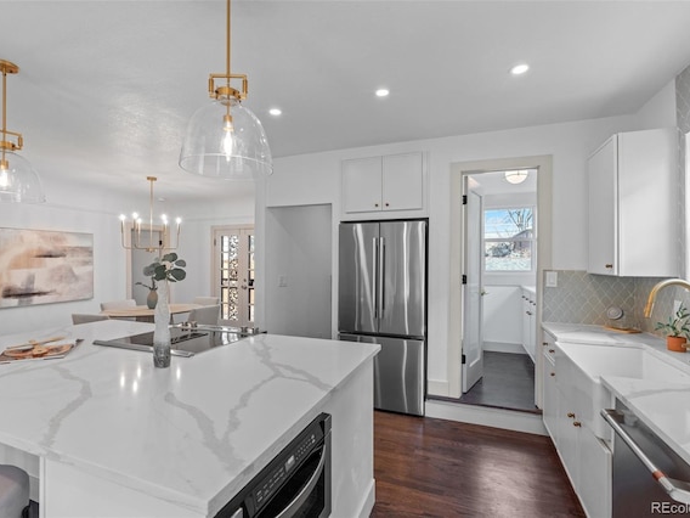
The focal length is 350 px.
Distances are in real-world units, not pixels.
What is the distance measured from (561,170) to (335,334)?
8.29ft

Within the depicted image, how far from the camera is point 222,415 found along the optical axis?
1057 millimetres

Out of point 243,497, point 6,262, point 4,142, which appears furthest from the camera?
point 6,262

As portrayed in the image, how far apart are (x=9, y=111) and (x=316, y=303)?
326cm

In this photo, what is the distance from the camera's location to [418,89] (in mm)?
2339

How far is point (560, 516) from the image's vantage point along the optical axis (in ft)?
6.36

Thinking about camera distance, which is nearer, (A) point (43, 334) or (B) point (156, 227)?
(A) point (43, 334)

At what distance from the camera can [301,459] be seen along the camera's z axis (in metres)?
1.11

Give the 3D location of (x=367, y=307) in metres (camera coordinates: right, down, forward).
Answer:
(0.22, 0.47, 3.40)

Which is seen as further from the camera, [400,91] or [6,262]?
[6,262]

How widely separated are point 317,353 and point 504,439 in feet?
6.41

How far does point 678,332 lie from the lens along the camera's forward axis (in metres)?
2.03

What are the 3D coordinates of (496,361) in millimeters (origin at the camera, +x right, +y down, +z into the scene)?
(1967, 1335, 4580)

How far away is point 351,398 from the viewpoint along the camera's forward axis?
66.3 inches

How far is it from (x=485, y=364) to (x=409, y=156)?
111 inches

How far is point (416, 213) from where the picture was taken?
10.9 feet

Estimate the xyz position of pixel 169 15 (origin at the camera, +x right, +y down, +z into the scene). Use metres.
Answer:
(-0.81, -1.12, 1.61)

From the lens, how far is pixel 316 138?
3.29 meters

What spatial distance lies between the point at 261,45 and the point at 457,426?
3.14 metres

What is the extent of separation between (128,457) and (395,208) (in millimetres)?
2913

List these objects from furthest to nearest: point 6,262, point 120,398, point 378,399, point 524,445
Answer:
point 6,262 > point 378,399 > point 524,445 > point 120,398

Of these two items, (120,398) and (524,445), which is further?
(524,445)

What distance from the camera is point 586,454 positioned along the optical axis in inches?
70.6
